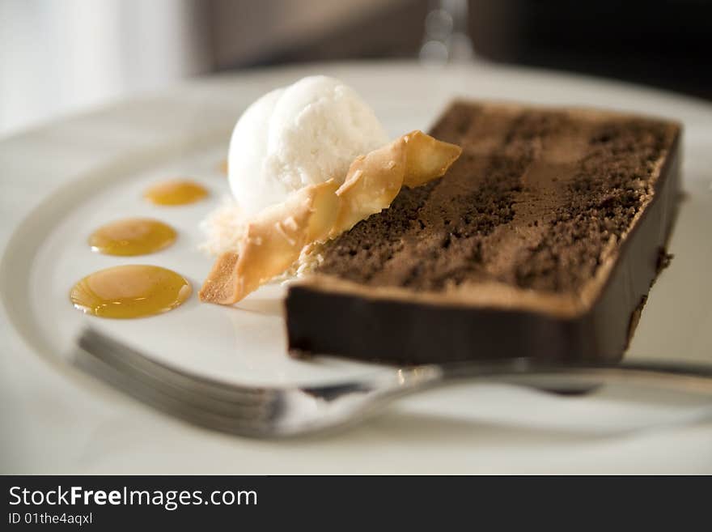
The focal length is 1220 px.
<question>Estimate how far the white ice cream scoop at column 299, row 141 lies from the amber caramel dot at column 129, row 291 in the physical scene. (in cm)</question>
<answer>About 5.7 cm</answer>
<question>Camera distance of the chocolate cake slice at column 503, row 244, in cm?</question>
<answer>About 27.9 cm</answer>
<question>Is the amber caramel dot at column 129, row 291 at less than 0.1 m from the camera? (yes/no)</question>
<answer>No</answer>
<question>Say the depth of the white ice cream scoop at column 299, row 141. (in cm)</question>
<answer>About 31.1 cm</answer>
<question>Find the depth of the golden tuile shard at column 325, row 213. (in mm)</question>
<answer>About 291 mm</answer>
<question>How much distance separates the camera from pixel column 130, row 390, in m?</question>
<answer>About 0.257 m</answer>
